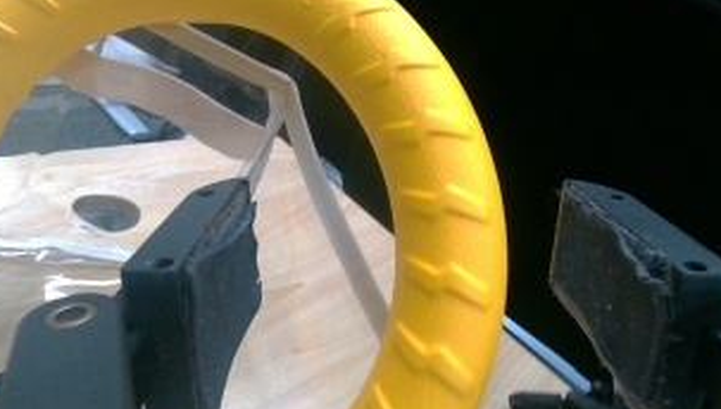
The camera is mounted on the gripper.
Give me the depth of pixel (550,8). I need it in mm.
About 1098 millimeters
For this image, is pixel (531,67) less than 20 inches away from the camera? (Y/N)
N
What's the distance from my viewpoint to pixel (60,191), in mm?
About 411 millimeters
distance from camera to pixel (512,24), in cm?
About 115.6 centimeters
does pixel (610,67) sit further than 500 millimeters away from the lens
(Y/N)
Y
